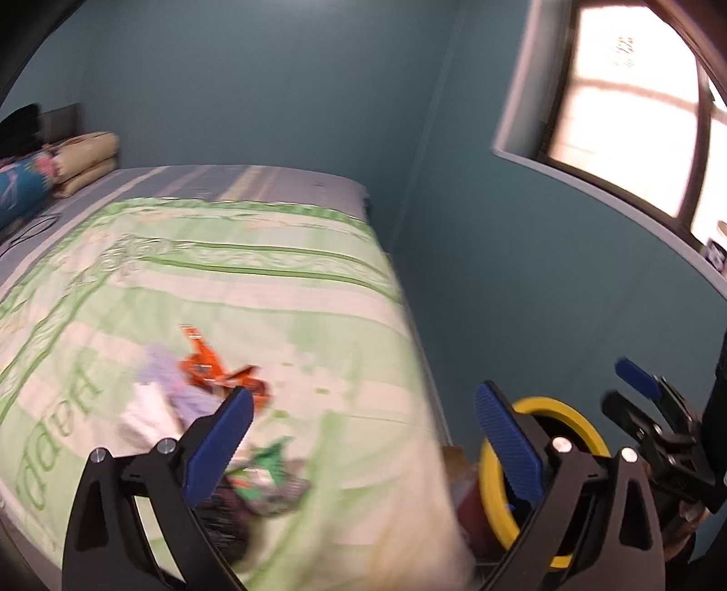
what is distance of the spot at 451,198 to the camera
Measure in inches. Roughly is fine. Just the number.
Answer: 43
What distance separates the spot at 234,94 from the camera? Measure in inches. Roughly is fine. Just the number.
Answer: 45
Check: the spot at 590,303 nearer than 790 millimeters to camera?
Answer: yes
